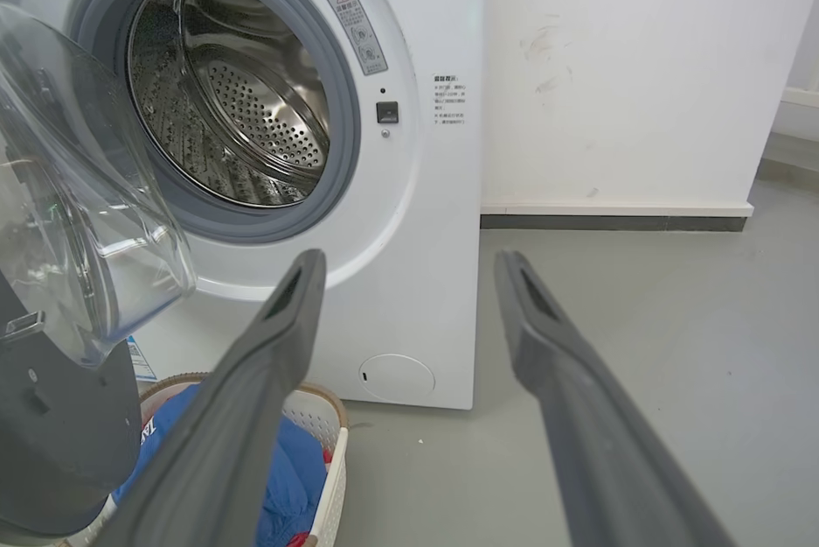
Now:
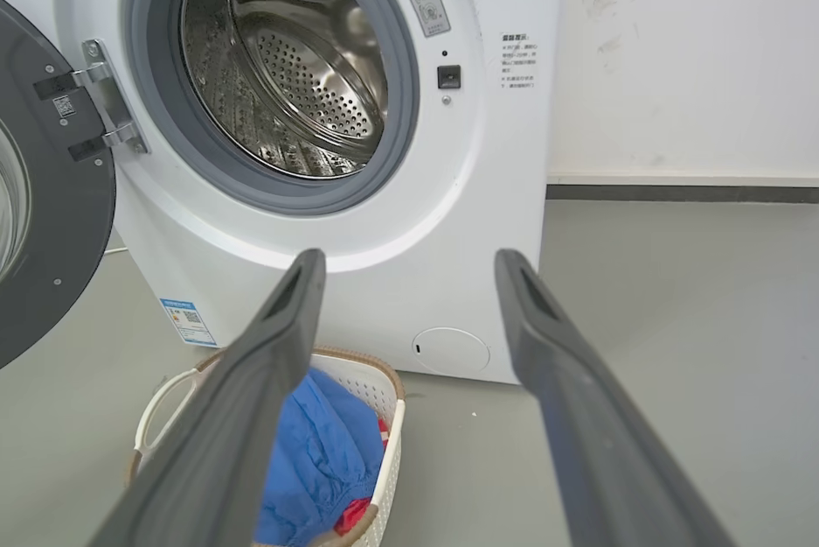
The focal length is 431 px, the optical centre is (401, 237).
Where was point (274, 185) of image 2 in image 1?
[221, 213]
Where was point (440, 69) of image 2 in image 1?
[379, 105]
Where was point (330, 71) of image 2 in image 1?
[282, 103]
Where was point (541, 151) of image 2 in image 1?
[474, 183]
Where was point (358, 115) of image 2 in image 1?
[309, 145]
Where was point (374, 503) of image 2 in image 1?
[314, 535]
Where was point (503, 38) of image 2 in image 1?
[435, 78]
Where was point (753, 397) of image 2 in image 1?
[683, 414]
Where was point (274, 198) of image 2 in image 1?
[221, 226]
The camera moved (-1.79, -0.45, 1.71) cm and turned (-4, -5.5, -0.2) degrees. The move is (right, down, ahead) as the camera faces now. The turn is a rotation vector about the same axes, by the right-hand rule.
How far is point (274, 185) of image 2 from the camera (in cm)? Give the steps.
Match in image 1: (221, 213)
Lens distortion: small
Corrected for the turn = (221, 213) rotated by (4, 5.5, 0.2) degrees = (267, 183)
Shift in x = 267 - 274 = -7 px, too small to triangulate
Depth by eye ~ 58.8 cm
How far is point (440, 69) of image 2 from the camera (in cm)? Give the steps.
Match in image 1: (379, 105)
Lens distortion: small
Corrected for the turn = (379, 105) rotated by (4, 5.5, 0.2) degrees = (421, 71)
Shift in x = 421 - 440 = -19 px
Pixels from centre = 421 - 401 = 20 px
Depth = (focal length * move right - pixels from centre * move ahead) / shift = (431 * (-1.79) - 20 * 1.71) / (-19) = (-771.49 - 34.2) / (-19) = -805.69 / (-19) = 42.4 cm
